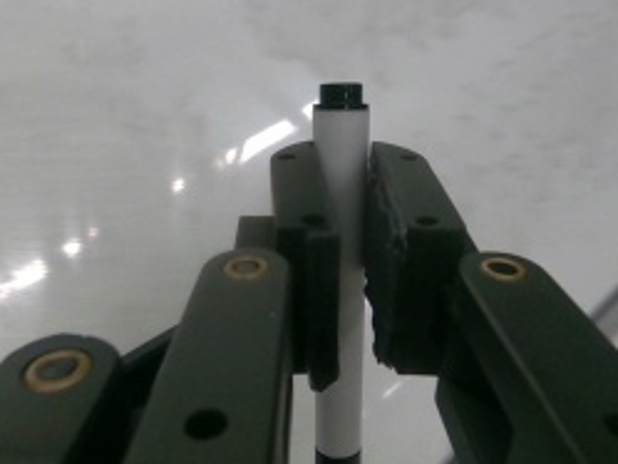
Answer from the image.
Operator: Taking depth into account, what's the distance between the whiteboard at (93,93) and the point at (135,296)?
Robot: 0.064 m.
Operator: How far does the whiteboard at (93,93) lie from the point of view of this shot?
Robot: 0.165 m.
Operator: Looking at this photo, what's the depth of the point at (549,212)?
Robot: 0.218 m.
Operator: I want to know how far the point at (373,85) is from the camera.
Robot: 0.198 m.
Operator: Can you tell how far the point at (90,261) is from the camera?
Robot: 0.157 m.
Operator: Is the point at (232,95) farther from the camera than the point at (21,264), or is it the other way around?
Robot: The point at (232,95).
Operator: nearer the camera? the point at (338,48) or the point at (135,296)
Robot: The point at (135,296).
